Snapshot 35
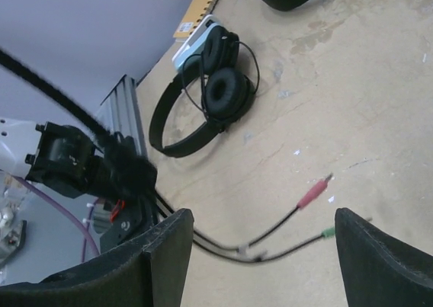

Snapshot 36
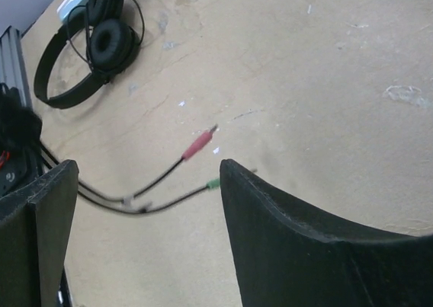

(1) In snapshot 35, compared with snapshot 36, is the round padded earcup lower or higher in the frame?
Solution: lower
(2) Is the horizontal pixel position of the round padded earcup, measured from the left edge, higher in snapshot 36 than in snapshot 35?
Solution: no
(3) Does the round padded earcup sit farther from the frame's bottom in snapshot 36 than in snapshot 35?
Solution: yes
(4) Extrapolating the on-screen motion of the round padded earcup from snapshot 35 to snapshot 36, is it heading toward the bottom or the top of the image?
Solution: the top
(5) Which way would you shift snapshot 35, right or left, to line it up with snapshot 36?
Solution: left
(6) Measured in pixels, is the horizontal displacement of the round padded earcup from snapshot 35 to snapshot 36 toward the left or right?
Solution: left
